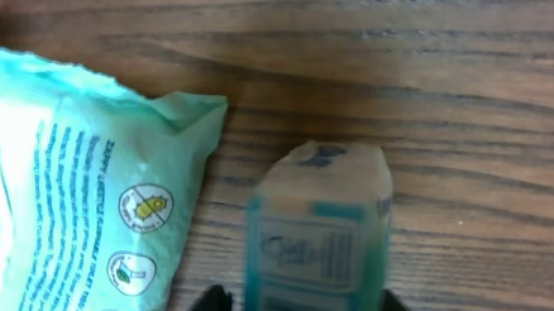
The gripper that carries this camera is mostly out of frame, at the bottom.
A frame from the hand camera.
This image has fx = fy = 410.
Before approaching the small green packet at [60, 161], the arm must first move 2 inches left and 1 inch up.
